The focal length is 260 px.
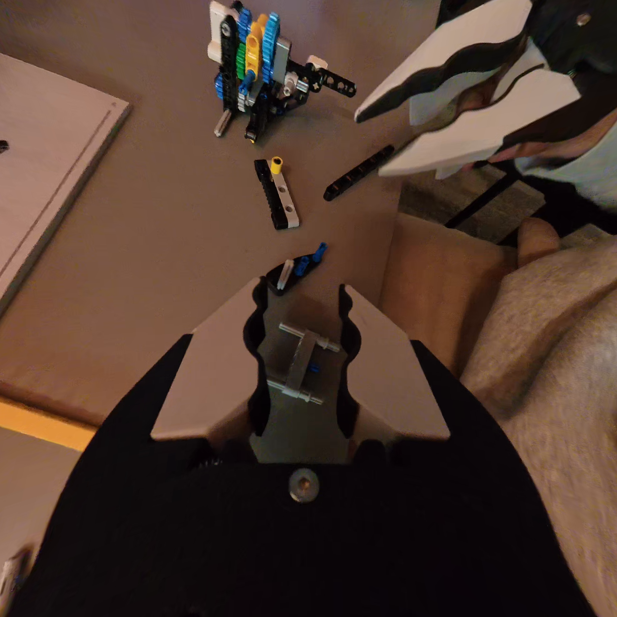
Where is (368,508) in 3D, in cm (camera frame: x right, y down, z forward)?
(1.1, 3.6, 4.7)

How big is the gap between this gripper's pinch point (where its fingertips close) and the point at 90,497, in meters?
0.122

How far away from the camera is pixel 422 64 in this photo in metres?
0.145

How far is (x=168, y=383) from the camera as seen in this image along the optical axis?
0.075 metres

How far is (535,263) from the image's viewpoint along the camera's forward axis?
0.220 meters

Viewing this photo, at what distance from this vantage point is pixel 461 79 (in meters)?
0.164

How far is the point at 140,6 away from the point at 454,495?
35.7 centimetres

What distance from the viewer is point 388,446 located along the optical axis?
6.5 cm

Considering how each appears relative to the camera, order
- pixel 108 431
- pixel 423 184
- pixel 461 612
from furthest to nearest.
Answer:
pixel 423 184 → pixel 108 431 → pixel 461 612

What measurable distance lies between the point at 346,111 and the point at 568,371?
25.3 centimetres

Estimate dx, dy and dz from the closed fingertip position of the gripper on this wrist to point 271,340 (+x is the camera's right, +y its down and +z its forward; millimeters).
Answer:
(-22, 33, 2)

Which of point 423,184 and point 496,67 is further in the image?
point 423,184

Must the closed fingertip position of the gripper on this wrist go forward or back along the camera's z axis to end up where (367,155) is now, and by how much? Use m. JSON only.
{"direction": "forward", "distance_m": 0.070}

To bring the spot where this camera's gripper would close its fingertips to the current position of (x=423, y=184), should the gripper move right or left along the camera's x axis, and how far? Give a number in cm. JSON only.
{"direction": "right", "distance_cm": 55.6}

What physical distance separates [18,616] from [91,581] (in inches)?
0.44

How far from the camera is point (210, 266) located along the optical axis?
0.519ft

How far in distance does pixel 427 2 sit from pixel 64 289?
52.0 centimetres

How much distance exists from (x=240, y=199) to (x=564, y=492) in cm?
23.7

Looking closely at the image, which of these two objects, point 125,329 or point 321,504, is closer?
point 321,504

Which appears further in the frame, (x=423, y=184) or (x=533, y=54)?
(x=423, y=184)

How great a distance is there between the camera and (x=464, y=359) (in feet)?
0.701

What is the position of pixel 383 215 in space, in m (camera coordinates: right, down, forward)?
(0.060, -0.075, 0.207)

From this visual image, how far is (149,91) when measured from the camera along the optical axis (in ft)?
0.605

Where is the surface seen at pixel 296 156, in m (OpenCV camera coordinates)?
(-0.009, -0.118, 0.202)

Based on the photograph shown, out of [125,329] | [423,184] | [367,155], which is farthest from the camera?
[423,184]

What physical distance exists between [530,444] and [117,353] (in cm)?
21.3

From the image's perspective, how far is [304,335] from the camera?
153mm
